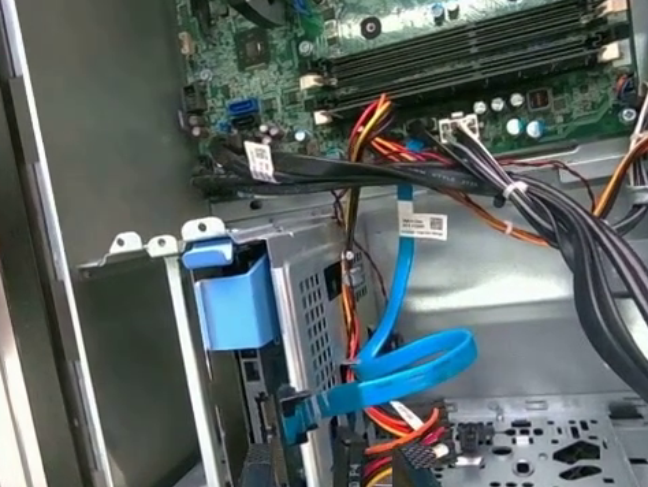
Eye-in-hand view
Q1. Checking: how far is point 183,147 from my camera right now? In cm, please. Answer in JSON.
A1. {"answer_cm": 32.7}

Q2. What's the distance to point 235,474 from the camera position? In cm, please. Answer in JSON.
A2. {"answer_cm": 20.4}

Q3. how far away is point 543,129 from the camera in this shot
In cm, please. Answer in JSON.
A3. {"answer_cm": 27.6}

